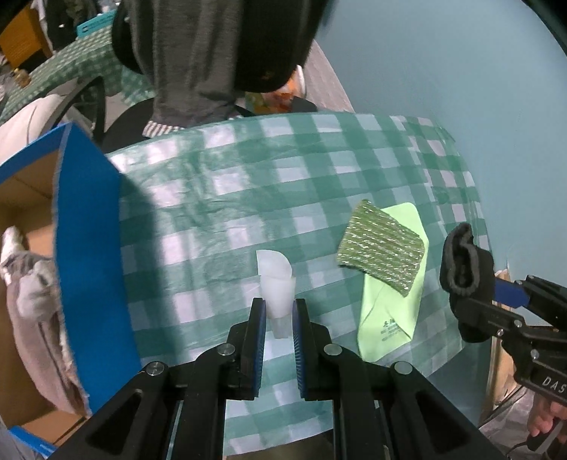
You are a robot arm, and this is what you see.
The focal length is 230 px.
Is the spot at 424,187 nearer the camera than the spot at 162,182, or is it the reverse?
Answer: the spot at 162,182
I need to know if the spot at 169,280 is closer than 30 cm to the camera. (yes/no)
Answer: yes
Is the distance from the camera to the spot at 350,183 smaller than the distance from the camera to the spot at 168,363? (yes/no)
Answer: no
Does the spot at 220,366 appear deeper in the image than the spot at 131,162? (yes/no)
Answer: no
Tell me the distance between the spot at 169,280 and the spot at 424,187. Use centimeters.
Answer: 35.0 cm
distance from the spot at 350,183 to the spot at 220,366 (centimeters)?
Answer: 24.7 cm
